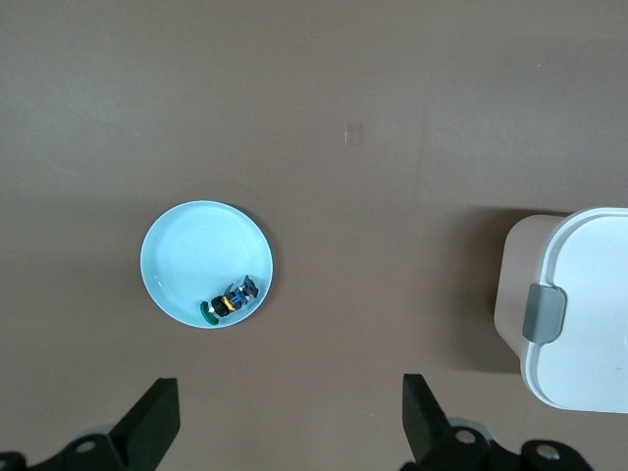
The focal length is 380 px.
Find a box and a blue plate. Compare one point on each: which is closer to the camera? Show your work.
Box: at (588, 314), depth ≈ 40.2 cm
Blue plate: at (186, 255), depth ≈ 54.7 cm
Comparison: 40.2 < 54.7
Closer to the camera: box
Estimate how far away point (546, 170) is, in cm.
52.6
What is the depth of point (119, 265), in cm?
55.0
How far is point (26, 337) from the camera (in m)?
0.570
